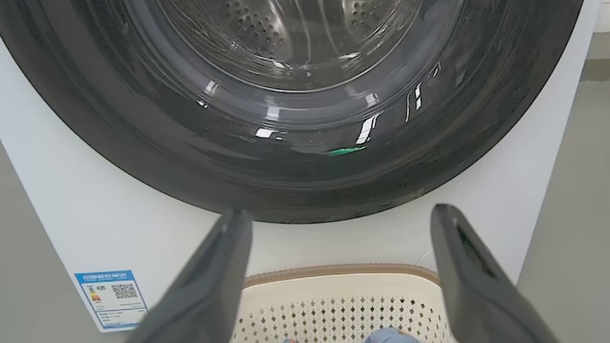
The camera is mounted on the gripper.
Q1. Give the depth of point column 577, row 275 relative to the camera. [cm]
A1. About 66.4 cm.

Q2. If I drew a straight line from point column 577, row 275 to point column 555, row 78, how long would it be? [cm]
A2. About 37.5 cm.

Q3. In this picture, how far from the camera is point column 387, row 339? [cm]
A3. About 55.7 cm.

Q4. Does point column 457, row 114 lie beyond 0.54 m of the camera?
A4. No.

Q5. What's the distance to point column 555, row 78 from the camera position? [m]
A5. About 0.440 m.

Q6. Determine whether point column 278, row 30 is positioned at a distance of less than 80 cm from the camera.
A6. Yes.

